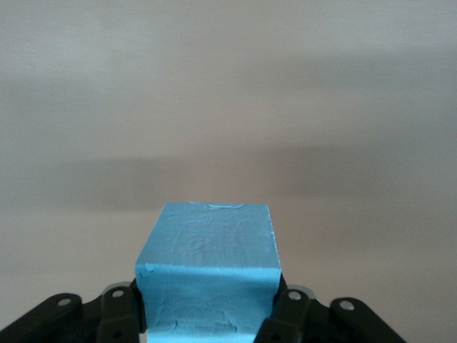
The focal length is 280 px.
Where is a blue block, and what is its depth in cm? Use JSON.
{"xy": [208, 267], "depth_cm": 11.6}
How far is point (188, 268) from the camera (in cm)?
11.6
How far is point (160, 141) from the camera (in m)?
0.30
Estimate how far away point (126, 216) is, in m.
0.34
